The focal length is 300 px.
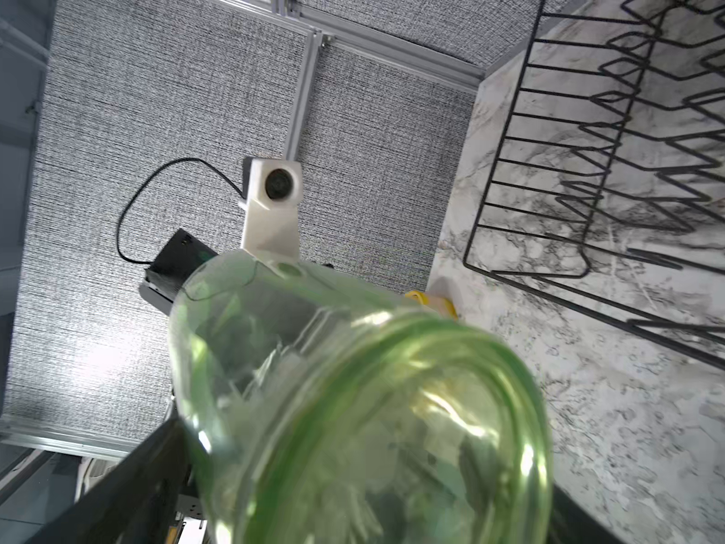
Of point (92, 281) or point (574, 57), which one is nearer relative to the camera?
point (574, 57)

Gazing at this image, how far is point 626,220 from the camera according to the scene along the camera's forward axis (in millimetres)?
352

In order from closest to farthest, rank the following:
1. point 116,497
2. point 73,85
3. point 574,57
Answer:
point 116,497 < point 574,57 < point 73,85

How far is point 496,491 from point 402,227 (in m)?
0.743

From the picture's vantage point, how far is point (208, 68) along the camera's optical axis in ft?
2.115

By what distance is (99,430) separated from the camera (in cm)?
71.1

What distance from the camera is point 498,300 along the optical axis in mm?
522

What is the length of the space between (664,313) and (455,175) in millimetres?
573

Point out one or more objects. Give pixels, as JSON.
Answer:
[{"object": "cup", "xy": [363, 414]}]

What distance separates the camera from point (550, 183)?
1.518 ft

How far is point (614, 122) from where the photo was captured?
0.386m

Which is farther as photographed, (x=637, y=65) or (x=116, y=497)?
(x=637, y=65)

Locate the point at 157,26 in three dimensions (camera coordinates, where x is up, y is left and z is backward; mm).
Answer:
(508, 454, -608)

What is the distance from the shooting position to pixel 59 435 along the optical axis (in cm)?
68.7

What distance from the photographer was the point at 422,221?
2.632ft

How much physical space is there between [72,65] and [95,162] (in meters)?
0.195

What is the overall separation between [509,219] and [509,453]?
52.3 cm

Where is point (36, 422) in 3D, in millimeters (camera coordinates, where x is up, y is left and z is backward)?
(-356, 822, -676)
